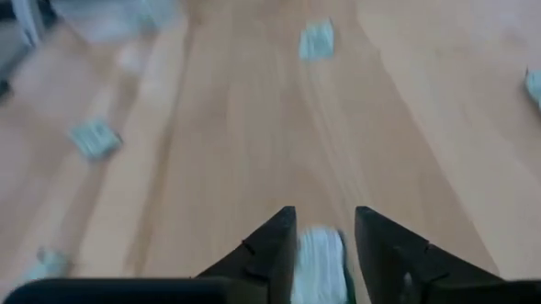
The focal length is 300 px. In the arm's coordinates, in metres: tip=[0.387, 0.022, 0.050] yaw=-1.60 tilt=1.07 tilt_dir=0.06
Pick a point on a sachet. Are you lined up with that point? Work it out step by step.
Sachet: pixel (321, 276)
Going straight down, the gripper lands at: (335, 276)
Gap right in the image ≈ -0.007 m
Gap up in the image ≈ 0.000 m
Image right, in the arm's axes = (cos(yaw), sin(yaw)) = (cos(-1.60), sin(-1.60)) = (-0.029, -1.000)
Image up, in the arm's axes = (-sin(yaw), cos(yaw)) = (1.000, -0.029)
Move = gap right × image right + gap up × image up = -0.007 × (-0.029, -1.000) + 0.000 × (1.000, -0.029) = (0.000, 0.007) m
Goal = tip + move = (0.387, 0.022) + (0.000, 0.007) = (0.387, 0.029) m
Distance to move = √(0.000² + 0.007²) = 0.007 m
Lined up (within 0.02 m)? 0.007 < 0.02, so yes
